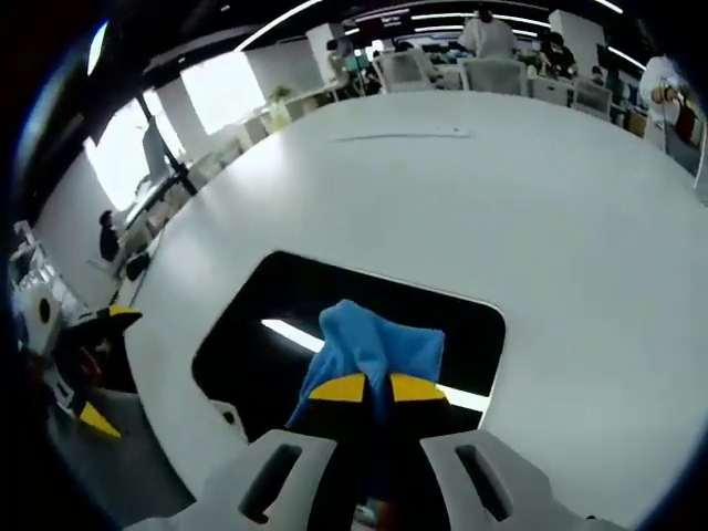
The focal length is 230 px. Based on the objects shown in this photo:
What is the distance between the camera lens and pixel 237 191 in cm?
41.6

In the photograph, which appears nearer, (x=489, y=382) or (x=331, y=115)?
(x=489, y=382)

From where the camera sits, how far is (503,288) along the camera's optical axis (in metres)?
0.151

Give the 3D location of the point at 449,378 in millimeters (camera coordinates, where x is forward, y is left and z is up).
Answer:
(118, -48, -62)

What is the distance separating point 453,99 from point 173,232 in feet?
2.902

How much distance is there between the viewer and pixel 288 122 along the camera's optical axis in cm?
300.2

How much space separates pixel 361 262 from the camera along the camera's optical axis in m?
0.200

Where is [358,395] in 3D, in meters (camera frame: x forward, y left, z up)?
(0.083, 0.003, -0.049)

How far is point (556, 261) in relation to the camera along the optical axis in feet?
0.488

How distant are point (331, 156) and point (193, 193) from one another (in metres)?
0.766

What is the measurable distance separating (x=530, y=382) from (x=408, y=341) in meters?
0.085

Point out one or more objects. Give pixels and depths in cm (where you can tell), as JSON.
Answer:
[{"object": "blue cloth", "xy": [377, 352], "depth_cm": 11.3}, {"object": "mirror", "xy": [288, 315]}]

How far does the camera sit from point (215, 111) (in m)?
3.033

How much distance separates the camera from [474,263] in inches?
6.71

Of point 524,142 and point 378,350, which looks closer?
point 378,350

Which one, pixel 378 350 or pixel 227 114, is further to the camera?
pixel 227 114

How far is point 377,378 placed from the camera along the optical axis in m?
0.102

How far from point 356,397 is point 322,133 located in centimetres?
61.5
